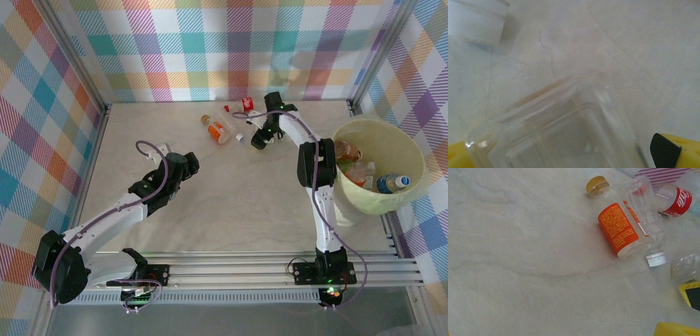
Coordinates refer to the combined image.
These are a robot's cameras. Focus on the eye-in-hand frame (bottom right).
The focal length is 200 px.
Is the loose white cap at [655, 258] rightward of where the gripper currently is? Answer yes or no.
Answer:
yes
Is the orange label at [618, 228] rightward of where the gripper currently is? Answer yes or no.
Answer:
yes
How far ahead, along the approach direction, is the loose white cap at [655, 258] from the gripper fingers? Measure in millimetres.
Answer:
roughly 259 mm
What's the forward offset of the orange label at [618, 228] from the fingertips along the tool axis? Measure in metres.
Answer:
roughly 0.247 m
